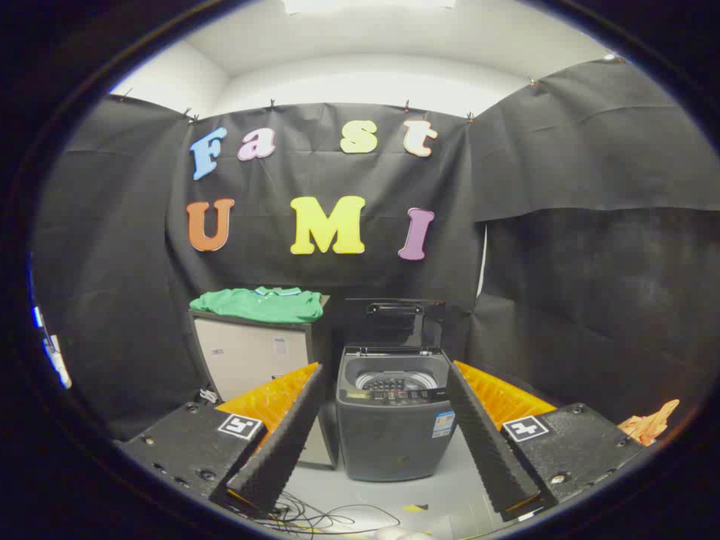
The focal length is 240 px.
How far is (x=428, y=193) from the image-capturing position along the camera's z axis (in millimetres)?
1160

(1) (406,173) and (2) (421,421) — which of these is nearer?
(2) (421,421)

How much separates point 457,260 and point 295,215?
867 millimetres

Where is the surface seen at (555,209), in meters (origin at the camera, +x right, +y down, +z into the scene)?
(0.737, -0.276, 0.672)

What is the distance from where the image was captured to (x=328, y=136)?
1.088 metres

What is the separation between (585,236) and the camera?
0.553 m

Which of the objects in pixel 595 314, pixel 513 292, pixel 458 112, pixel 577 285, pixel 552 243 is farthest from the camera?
pixel 458 112

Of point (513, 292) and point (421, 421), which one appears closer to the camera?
point (421, 421)

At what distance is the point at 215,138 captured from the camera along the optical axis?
1019 millimetres

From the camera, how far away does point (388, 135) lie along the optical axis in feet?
3.612

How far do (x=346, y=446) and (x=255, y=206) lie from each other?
129.7 centimetres

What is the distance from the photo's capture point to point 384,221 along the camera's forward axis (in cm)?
118.4

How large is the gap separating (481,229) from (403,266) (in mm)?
472

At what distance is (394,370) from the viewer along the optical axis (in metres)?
0.820

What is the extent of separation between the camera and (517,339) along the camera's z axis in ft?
2.885

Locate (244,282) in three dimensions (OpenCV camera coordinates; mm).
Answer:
(-624, 72, 1187)

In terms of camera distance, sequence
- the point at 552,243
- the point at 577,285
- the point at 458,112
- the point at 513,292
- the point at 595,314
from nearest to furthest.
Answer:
the point at 595,314
the point at 577,285
the point at 552,243
the point at 513,292
the point at 458,112

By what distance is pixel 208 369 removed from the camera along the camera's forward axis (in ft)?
2.086

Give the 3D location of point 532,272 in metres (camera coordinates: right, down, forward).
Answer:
(0.714, 0.010, 0.826)

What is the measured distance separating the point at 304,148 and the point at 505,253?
1.178 m

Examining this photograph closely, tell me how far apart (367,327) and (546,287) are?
731mm

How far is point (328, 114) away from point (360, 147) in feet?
1.051
